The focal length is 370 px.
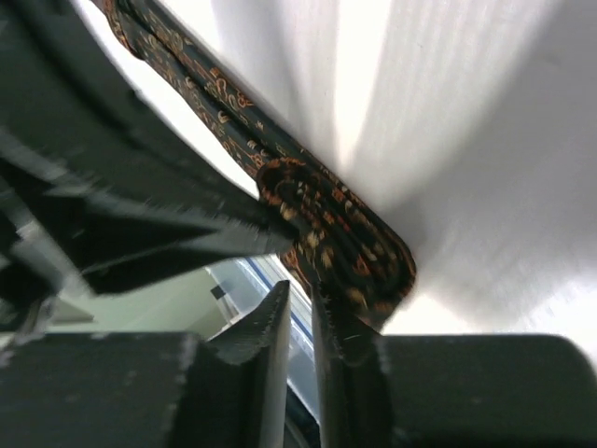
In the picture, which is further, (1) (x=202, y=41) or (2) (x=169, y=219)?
(1) (x=202, y=41)

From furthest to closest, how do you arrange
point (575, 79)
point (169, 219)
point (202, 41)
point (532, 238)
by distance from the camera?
point (202, 41) → point (169, 219) → point (532, 238) → point (575, 79)

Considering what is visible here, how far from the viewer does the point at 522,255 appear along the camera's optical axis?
0.10 metres

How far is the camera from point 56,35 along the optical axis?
80 mm

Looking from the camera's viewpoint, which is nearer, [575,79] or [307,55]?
[575,79]

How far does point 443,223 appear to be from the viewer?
4.88 inches

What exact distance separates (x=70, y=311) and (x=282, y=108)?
3.210 feet

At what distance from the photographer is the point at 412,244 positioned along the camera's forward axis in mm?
146

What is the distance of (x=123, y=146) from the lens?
0.322ft

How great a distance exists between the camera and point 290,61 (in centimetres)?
14.2

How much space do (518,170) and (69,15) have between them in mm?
120

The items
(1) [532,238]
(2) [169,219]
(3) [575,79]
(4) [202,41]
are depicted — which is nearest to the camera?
(3) [575,79]

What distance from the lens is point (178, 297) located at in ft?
5.28

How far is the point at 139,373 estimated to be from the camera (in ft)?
0.11

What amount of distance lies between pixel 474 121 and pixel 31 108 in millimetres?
105

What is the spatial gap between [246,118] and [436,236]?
0.11 m

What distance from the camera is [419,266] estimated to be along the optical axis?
5.98 inches

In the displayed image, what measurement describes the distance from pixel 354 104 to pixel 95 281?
4.52 inches

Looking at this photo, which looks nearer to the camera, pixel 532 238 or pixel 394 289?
pixel 532 238

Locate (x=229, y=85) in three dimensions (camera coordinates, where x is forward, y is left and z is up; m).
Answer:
(0.189, 0.039, 0.082)

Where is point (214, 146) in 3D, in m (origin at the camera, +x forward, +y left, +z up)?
(0.271, 0.067, 0.070)

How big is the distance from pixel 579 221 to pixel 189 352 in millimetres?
93

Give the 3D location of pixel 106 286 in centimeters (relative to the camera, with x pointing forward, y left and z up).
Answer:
(13.6, 7.5, -1.8)
